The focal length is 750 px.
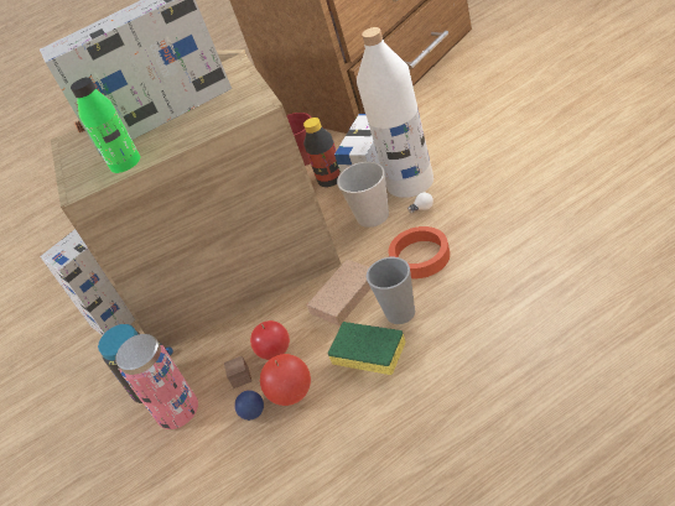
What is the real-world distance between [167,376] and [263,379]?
0.135 meters

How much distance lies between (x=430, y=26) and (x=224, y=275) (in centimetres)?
74.8

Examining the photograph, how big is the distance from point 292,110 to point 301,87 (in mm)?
89

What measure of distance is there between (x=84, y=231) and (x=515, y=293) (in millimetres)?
641

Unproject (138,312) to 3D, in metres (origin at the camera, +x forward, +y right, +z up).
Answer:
(1.185, -0.317, -0.095)

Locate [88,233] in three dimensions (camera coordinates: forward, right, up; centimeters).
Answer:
(107.1, -36.0, 2.9)

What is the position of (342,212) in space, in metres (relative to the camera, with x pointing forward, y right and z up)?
(1.389, 0.009, 0.075)

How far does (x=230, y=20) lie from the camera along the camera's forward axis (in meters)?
2.148

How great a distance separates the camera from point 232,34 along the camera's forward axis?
207.9cm

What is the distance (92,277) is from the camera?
123.0 cm

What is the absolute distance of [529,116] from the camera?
1.445 m

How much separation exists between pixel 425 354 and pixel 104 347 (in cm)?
47.4

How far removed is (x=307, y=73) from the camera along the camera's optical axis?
151.3 cm

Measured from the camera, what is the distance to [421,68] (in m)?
1.616

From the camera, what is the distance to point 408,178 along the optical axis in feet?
4.395

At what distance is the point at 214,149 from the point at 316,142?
353 mm

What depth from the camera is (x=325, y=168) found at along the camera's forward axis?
1.424 m

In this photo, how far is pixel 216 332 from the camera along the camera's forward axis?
49.22 inches
